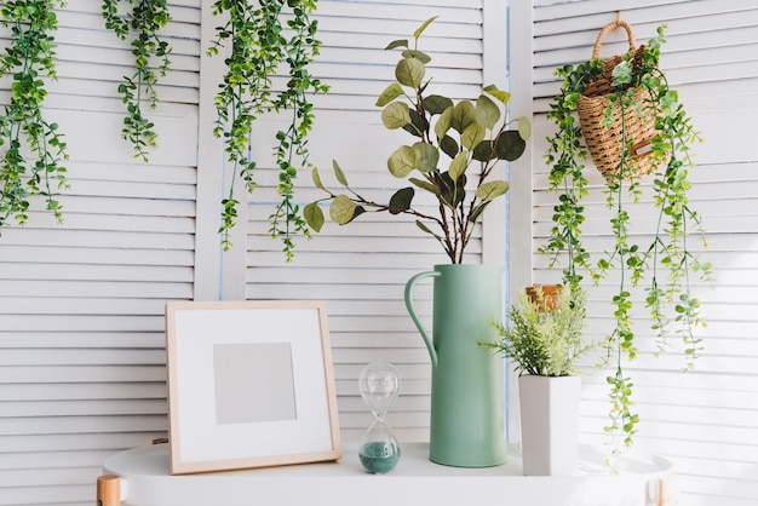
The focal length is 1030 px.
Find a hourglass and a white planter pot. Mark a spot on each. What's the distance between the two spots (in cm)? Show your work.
Hourglass: pixel (379, 406), depth ≈ 141.6 cm
White planter pot: pixel (550, 424), depth ≈ 137.3 cm
Gap in the image plane ≈ 22.7 cm
Depth gap = 141.6 − 137.3 = 4.3 cm
Straight-line distance = √(gap in the image plane² + depth gap²) = √(22.7² + 4.3²) = 23.1 cm
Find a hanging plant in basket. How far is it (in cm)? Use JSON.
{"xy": [629, 161], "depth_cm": 153.4}
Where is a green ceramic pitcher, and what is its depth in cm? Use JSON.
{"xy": [465, 366], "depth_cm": 147.4}
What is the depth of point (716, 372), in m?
1.55
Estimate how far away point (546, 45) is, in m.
1.67
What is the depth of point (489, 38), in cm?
168.4
